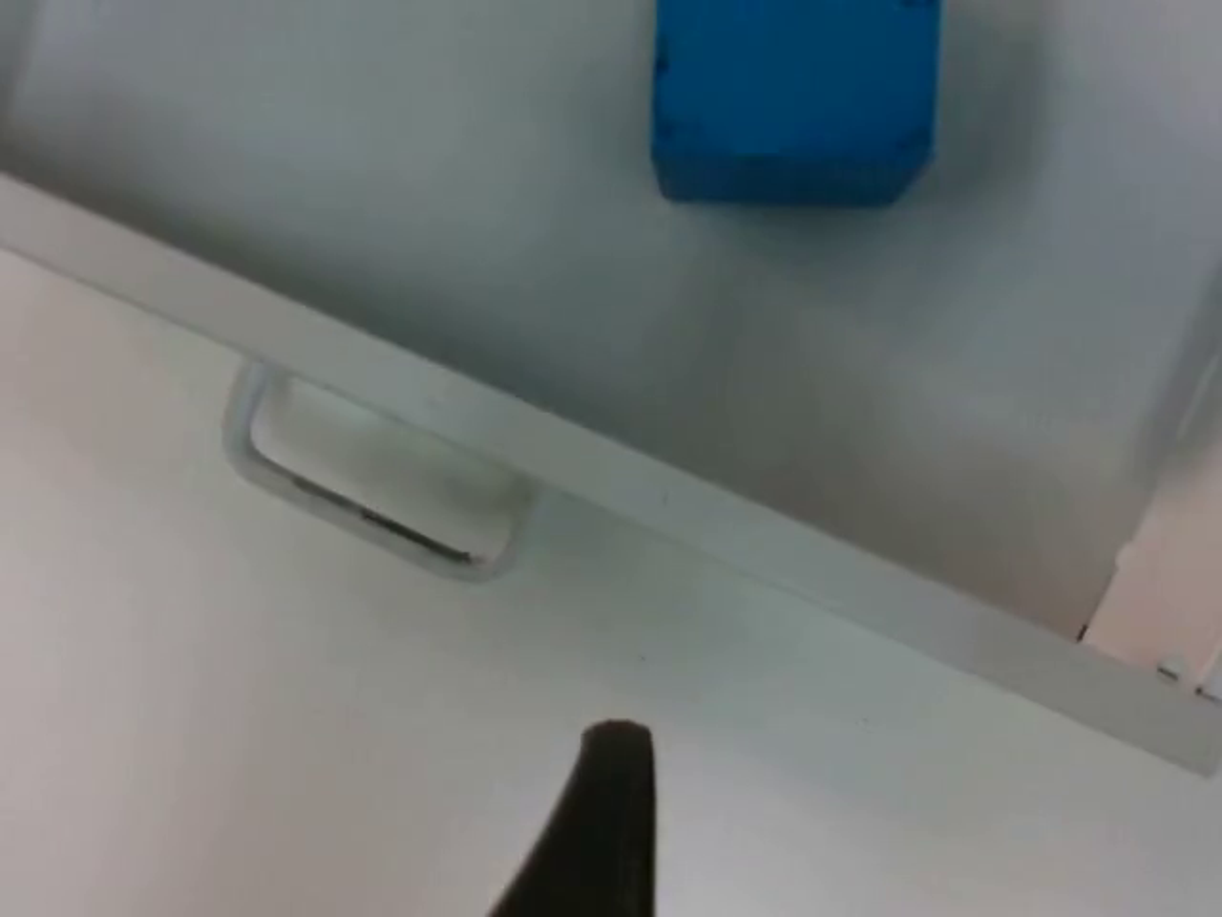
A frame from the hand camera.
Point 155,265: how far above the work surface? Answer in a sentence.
Measured up from the work surface, point 155,265 is at 6.0 centimetres.
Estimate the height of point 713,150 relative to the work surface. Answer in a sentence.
Point 713,150 is 5.1 centimetres above the work surface.
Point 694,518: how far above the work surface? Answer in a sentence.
Measured up from the work surface, point 694,518 is at 5.5 centimetres.
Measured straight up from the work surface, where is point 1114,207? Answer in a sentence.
Measured up from the work surface, point 1114,207 is at 0.0 centimetres.
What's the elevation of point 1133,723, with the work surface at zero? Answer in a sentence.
Measured up from the work surface, point 1133,723 is at 5.8 centimetres.
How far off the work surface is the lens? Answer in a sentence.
The lens's height over the work surface is 26.4 centimetres.
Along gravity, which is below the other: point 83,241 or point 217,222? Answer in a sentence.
The one that's lower is point 217,222.
